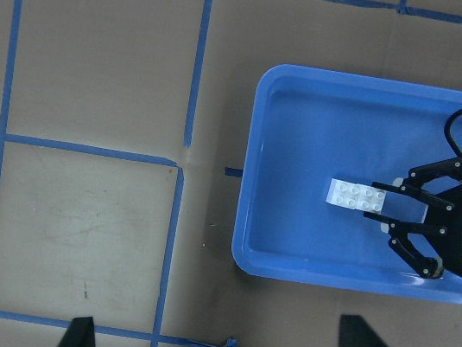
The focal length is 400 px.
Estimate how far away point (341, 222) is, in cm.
53.0
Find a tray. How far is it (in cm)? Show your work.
Pixel: (325, 125)
Edge pixels: (344, 288), (375, 78)
Apparent span = √((375 − 344)² + (288 − 78)²) = 212 px
True span ≈ 26.5 cm
Distance = focal length × true span ÷ apparent span = 400 × 26.5 ÷ 212 = 50.0 cm
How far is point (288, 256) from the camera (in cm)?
53.4
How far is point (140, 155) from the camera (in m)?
0.53
